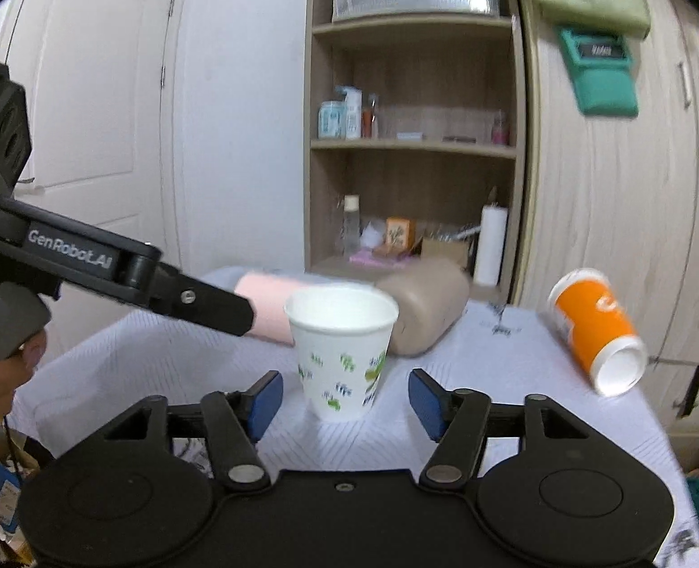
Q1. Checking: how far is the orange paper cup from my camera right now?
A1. ~25.4 cm

